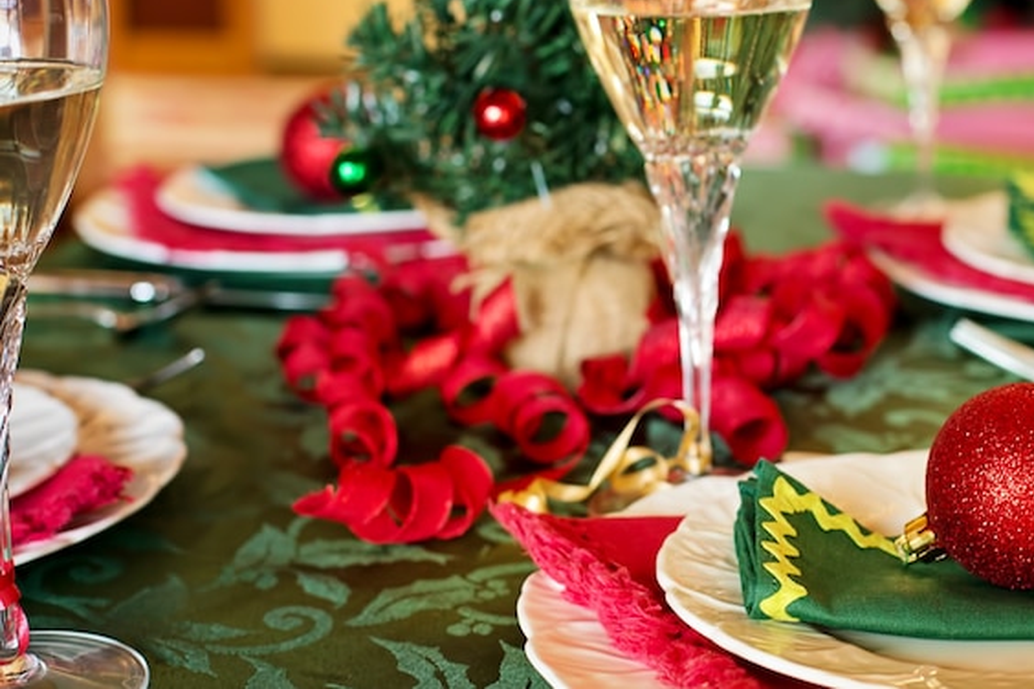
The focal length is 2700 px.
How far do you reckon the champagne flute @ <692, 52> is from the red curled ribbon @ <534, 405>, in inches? ~6.7 in
